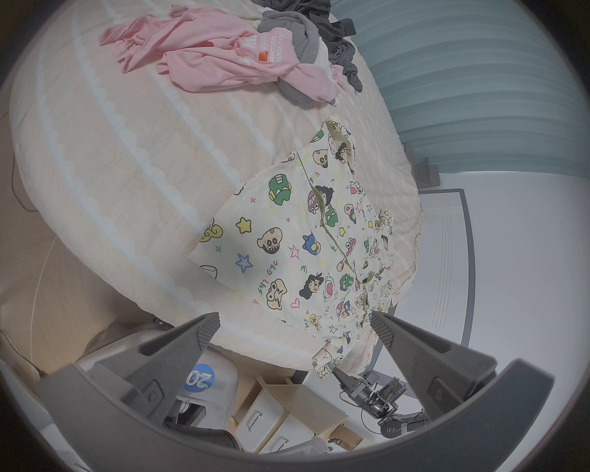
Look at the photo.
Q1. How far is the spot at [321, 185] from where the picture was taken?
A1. Relative to the camera, the spot at [321, 185] sits at a depth of 12 inches.

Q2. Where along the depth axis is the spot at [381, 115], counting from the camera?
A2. The spot at [381, 115] lies at roughly 27 inches from the camera.

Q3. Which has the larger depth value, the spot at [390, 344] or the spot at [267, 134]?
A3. Comparing the spot at [267, 134] and the spot at [390, 344], the more distant object is the spot at [267, 134].

